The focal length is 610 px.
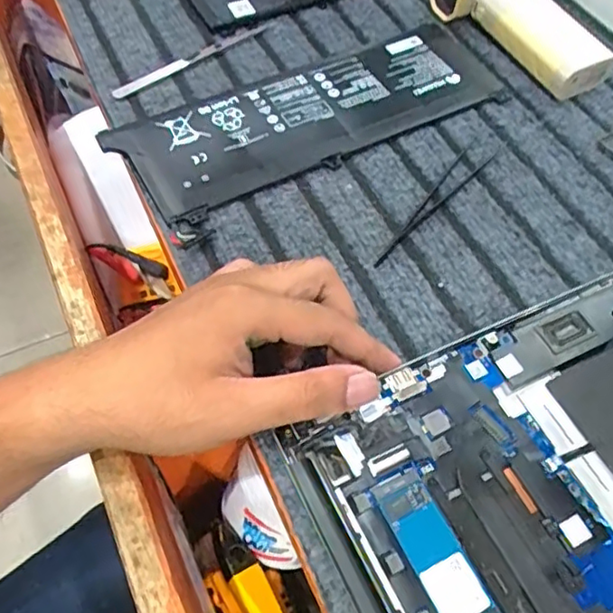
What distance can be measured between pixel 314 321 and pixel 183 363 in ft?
0.196

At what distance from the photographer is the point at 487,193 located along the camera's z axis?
1.258 ft

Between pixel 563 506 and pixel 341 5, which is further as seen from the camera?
pixel 341 5

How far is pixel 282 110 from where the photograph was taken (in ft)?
1.336

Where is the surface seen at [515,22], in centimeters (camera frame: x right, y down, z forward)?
(15.1, -20.5, 44.1)

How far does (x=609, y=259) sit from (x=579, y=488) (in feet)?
0.489

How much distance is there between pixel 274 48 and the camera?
454mm

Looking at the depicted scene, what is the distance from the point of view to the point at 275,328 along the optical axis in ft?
0.868

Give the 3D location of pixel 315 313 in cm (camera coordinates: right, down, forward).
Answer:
(0.4, 0.3, 27.1)

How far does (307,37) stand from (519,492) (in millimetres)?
360

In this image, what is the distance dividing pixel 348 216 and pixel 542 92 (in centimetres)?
18.2

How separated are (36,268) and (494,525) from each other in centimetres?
124.1

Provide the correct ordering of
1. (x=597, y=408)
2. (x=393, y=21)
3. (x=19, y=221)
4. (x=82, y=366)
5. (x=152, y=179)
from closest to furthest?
(x=82, y=366) < (x=597, y=408) < (x=152, y=179) < (x=393, y=21) < (x=19, y=221)

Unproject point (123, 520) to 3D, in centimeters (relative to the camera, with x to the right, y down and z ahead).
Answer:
(-8.2, 9.6, 27.5)

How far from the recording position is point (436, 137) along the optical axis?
0.406m

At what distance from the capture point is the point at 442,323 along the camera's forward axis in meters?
0.331

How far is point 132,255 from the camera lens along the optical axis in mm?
461

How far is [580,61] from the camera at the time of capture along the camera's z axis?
41.6cm

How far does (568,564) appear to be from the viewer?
0.829ft

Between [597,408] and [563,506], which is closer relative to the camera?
[563,506]

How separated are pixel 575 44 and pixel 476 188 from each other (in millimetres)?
140

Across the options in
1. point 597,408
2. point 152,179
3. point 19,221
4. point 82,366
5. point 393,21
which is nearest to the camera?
point 82,366

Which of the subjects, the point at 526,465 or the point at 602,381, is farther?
the point at 602,381
